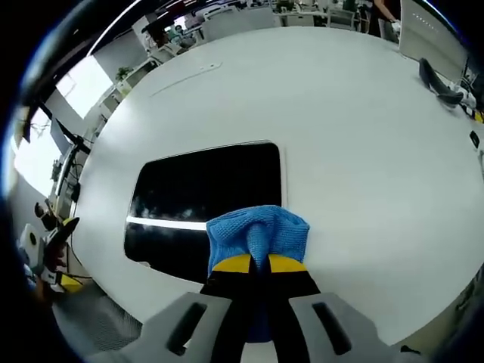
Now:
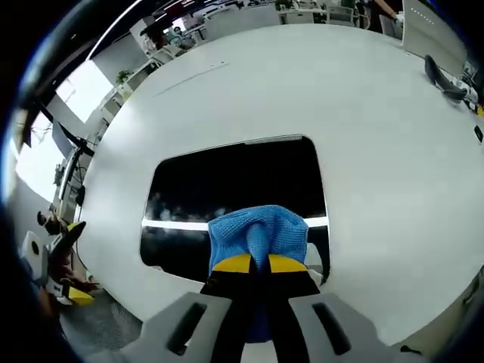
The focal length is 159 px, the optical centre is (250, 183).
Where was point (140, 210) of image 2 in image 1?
[125, 208]
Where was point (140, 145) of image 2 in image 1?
[132, 145]
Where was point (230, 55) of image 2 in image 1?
[225, 57]
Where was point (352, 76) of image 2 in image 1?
[343, 79]
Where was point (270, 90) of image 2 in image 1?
[254, 94]
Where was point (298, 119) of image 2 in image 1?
[275, 124]
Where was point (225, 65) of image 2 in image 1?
[218, 67]
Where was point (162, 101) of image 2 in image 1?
[156, 102]
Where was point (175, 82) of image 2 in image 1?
[170, 83]
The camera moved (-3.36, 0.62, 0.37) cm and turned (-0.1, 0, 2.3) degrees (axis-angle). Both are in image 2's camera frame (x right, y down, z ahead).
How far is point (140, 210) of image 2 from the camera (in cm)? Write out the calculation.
Same point in image 1: (125, 208)
Lens distortion: too large to triangulate
Estimated depth ≈ 20.5 cm
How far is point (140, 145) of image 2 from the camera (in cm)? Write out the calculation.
Same point in image 1: (132, 145)
Lens distortion: too large to triangulate
Estimated depth ≈ 28.8 cm
